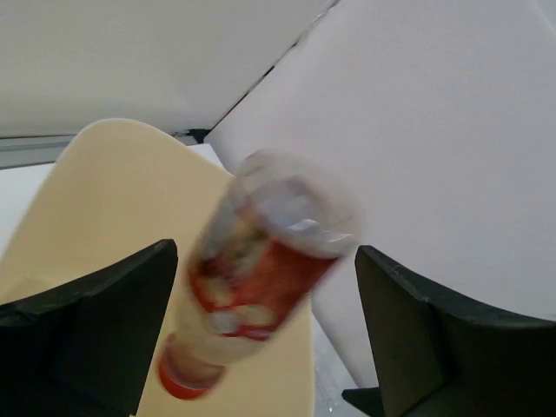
The gap between the jaw tips and the bottle located at (282, 225) is about 25 mm.
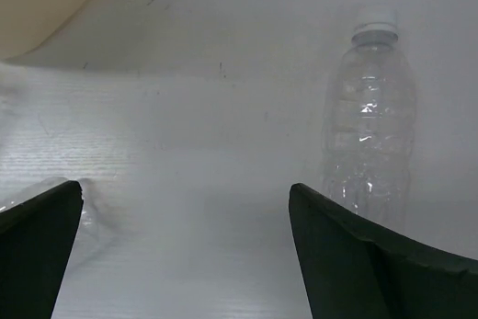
The gap between the jaw tips and the bottle located at (369, 109) is about 223 mm.
